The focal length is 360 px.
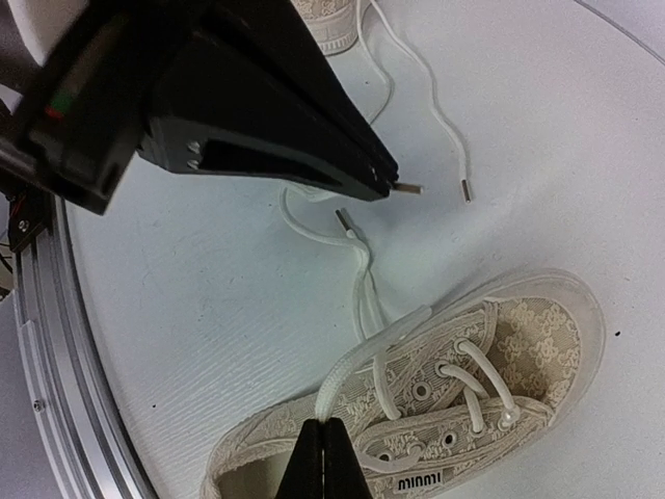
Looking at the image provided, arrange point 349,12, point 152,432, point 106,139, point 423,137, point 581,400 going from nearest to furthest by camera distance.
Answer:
point 106,139, point 581,400, point 152,432, point 423,137, point 349,12

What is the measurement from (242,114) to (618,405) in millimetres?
274

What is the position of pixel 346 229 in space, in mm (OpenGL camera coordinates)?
(15, 15, -255)

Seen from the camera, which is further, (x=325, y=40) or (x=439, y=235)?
(x=325, y=40)

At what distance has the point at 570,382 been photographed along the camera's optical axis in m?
0.146

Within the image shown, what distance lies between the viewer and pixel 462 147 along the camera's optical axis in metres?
0.263

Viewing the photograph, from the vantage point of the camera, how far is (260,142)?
0.086 meters

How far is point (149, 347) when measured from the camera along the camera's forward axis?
24.6 cm

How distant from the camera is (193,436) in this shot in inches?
8.46

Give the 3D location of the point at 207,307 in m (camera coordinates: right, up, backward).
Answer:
(-0.086, -0.041, -0.250)

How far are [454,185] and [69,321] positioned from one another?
0.341m

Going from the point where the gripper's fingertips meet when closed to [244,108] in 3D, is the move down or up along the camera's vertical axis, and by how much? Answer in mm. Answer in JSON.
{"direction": "up", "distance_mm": 85}

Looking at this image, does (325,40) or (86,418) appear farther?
(325,40)

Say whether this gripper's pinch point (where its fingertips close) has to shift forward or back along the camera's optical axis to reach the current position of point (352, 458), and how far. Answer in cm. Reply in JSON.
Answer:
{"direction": "back", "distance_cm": 2.0}

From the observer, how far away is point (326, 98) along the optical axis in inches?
3.67

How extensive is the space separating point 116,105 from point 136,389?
9.54 inches

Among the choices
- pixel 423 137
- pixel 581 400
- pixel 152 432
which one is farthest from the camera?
pixel 423 137

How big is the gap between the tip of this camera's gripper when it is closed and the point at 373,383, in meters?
0.067

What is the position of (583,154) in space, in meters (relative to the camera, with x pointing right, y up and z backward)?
(0.221, 0.083, -0.244)

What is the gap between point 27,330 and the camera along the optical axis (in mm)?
256

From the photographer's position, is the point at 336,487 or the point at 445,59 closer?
the point at 336,487

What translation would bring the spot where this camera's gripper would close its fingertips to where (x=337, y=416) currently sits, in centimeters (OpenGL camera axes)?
(0.3, -2.3, -5.5)

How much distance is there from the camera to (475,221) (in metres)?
0.240

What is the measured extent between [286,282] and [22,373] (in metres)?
0.278

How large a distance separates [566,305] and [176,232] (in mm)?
283

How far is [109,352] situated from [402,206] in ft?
0.854

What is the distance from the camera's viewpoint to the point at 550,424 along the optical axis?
145 millimetres
